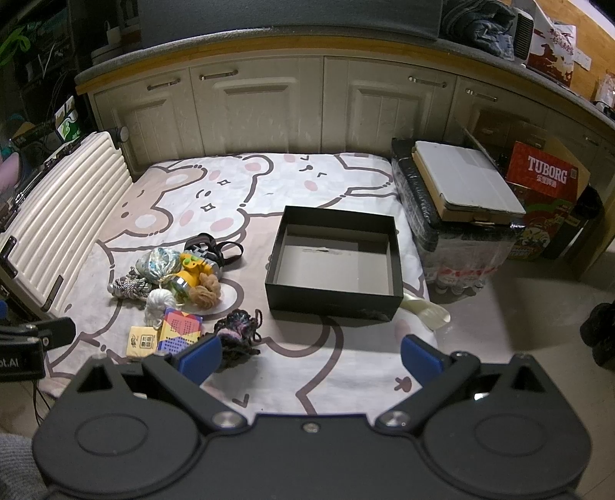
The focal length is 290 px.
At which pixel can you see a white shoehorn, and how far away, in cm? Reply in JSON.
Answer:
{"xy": [425, 312], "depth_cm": 43.7}

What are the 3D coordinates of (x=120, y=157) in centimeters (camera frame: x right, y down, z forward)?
(-55.0, -31.2, 63.6)

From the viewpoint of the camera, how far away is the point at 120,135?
0.61 metres

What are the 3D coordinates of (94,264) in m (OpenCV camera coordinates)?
(-0.498, -0.004, 0.510)

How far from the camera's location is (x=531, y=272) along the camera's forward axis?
71.4 cm

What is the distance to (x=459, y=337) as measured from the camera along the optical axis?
59.4 cm

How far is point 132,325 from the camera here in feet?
1.37

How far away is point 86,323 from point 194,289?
0.858 feet

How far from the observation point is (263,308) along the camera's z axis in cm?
44.9

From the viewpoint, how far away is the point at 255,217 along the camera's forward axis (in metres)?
0.58

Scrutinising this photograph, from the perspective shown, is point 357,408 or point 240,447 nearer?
point 240,447

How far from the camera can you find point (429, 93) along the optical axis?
60.5cm

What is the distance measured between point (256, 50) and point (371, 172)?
429 millimetres

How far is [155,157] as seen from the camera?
76.8 centimetres

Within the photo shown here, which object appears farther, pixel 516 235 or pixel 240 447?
pixel 516 235

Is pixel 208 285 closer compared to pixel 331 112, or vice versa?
pixel 208 285

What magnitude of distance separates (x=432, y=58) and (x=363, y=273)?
0.55 metres

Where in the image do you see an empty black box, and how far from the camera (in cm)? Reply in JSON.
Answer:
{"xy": [336, 262], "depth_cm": 51.0}

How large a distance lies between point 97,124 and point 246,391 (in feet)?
3.00

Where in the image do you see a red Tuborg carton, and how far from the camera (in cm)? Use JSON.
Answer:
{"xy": [546, 177], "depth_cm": 52.6}
